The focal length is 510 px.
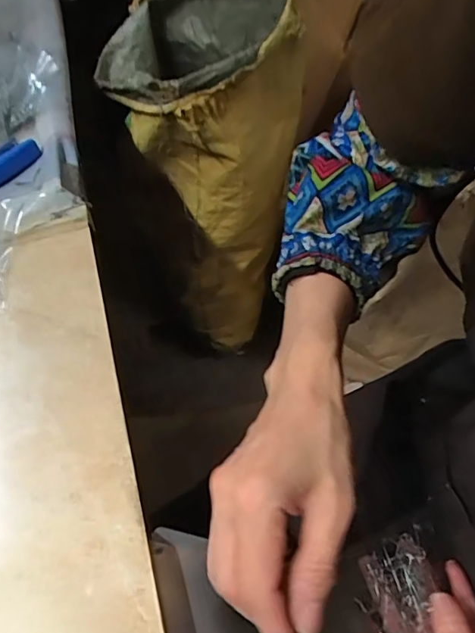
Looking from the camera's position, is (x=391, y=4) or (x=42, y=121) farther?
(x=391, y=4)

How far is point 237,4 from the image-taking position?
80.5 cm

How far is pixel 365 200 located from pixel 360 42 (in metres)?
0.671

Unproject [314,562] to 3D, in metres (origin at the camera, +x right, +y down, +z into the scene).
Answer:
(0.037, 0.117, 0.246)

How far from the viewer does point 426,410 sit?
0.440 metres

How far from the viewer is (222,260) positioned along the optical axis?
3.228 feet

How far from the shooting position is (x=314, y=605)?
0.243m

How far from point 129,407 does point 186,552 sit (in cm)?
87.4

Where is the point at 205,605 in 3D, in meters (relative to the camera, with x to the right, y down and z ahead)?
(-0.017, 0.156, 0.277)

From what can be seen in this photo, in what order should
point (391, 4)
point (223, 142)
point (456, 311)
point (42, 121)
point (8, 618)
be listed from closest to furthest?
point (8, 618), point (42, 121), point (223, 142), point (391, 4), point (456, 311)

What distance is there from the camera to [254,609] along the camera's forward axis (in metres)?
0.241

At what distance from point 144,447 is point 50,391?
0.769 meters

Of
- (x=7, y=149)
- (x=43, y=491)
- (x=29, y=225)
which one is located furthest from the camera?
(x=7, y=149)

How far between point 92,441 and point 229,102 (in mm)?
566

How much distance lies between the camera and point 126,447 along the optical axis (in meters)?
0.309

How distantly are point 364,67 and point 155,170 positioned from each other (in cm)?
59.5

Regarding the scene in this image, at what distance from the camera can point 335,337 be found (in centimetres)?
30.8

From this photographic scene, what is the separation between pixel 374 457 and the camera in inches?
17.44

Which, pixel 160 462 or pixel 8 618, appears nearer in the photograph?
pixel 8 618

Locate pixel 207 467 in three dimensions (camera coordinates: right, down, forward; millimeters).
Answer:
(-62, 314, 1065)

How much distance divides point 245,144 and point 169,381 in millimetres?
602

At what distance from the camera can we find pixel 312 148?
38.2 centimetres
